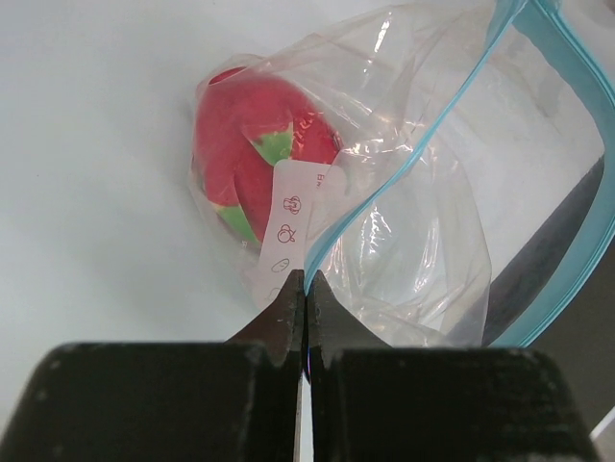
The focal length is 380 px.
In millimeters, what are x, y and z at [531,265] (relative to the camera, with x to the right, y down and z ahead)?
(193, 29, 311)

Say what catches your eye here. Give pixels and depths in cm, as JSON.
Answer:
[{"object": "bag", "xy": [405, 221], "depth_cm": 27.4}]

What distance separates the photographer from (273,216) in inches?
7.51

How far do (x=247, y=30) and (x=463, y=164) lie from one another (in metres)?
0.194

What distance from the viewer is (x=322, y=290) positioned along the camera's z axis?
0.389ft

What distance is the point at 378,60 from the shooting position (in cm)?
27.3

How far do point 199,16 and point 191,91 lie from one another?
2.12 inches

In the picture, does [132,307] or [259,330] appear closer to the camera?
[259,330]

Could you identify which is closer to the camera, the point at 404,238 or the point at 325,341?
the point at 325,341

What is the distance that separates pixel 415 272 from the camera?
11.04 inches

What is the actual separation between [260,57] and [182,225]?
13.7 cm

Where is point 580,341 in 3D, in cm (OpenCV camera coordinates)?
(23.2, 9.3, 30.5)

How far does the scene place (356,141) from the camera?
249 millimetres

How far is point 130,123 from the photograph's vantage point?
27.0 centimetres

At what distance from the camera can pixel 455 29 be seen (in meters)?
0.282

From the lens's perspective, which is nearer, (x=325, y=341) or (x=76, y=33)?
(x=325, y=341)

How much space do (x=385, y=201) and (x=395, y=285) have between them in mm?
62

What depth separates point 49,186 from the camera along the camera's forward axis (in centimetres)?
26.8
